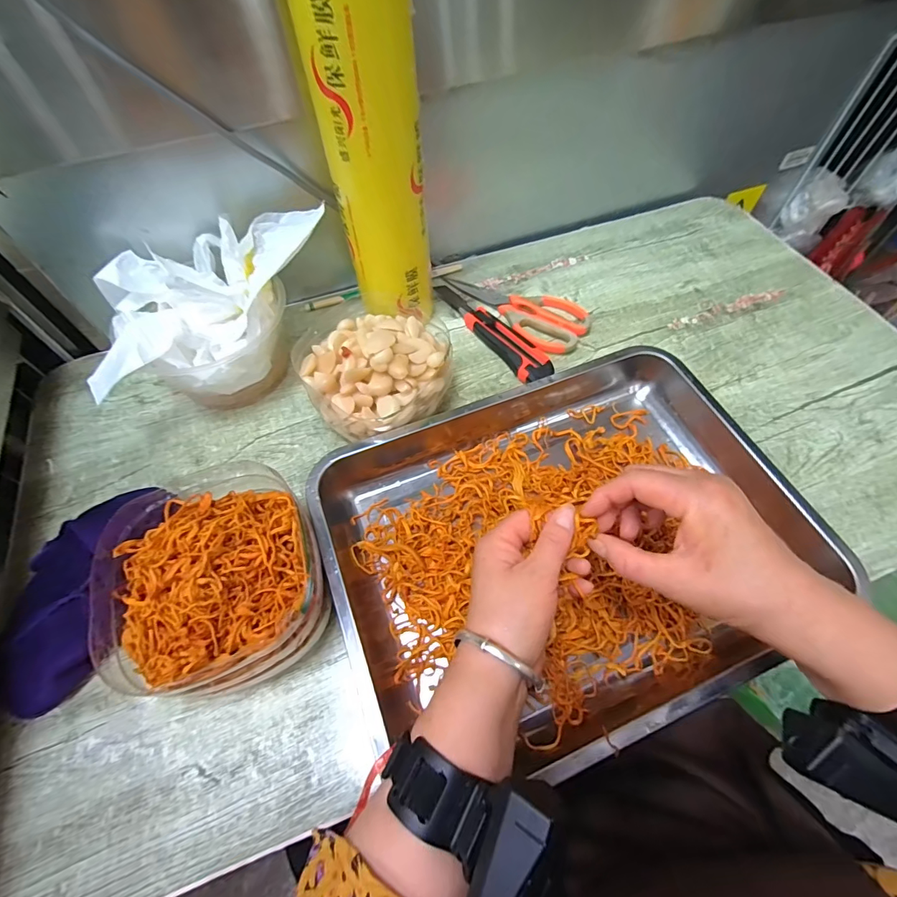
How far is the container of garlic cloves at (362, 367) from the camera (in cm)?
45.7
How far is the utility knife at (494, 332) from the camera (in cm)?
53.0
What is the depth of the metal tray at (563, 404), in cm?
38.1
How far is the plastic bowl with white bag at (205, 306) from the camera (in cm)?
46.4
